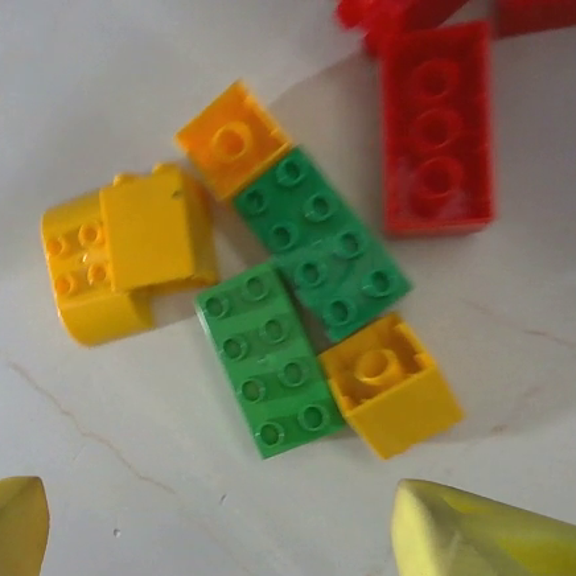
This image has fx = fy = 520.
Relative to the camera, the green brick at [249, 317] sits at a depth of 18.3cm.
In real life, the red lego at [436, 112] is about 6.5cm long.
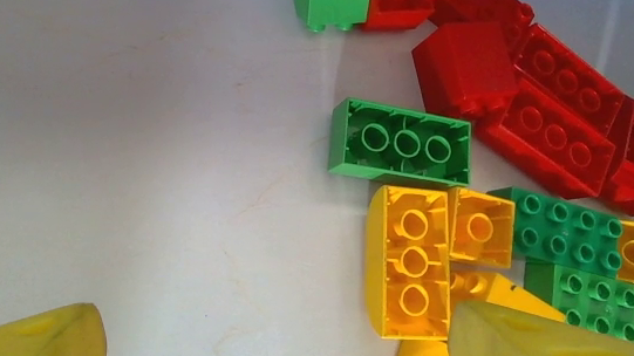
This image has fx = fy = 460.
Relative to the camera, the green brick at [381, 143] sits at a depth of 21.1cm.
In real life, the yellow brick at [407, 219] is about 6.3cm long.
